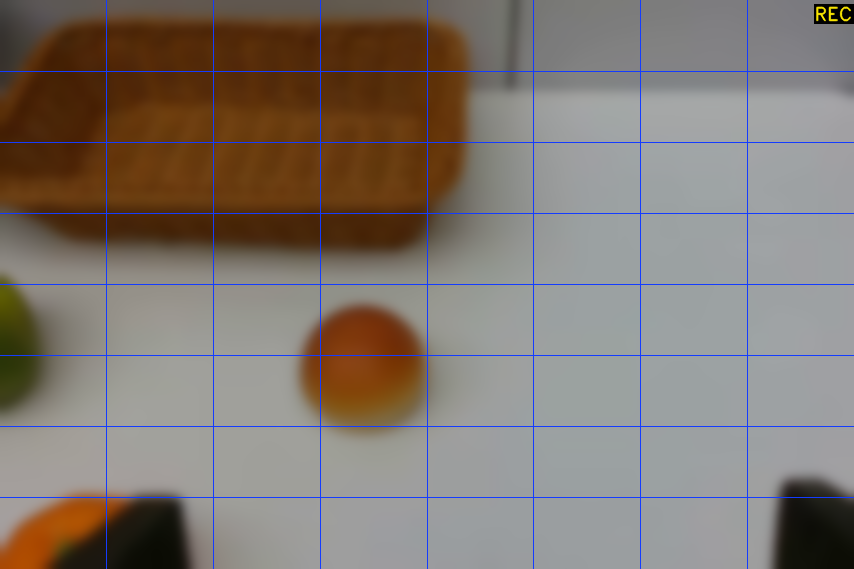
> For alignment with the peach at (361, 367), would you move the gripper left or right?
left
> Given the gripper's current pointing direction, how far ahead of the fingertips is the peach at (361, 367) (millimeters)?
264
